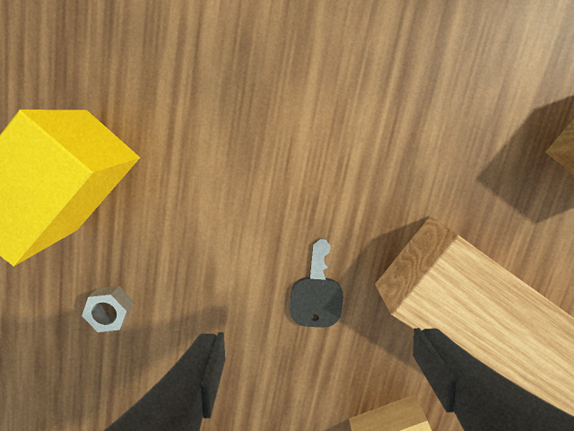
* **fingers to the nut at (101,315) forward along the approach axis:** 0.074 meters.
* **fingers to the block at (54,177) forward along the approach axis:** 0.027 meters.
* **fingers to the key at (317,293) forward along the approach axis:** 0.075 meters.
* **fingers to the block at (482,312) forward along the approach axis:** 0.045 meters.
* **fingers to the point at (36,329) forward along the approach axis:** 0.079 meters.
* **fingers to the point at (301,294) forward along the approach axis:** 0.075 meters.
